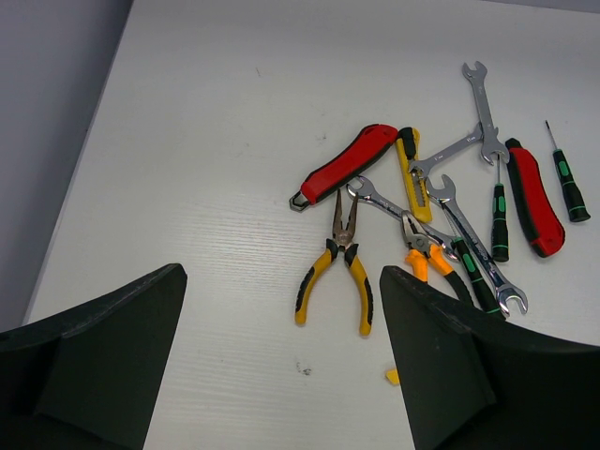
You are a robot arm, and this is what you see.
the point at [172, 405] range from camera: 34.8 centimeters
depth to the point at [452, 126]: 47.1 centimeters
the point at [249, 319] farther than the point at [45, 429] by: 30.8 centimeters
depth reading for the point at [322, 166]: 42.2 centimeters
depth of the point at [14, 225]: 38.1 centimeters
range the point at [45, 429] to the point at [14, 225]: 39.9 centimeters
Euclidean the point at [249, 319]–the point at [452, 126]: 35.0 centimeters
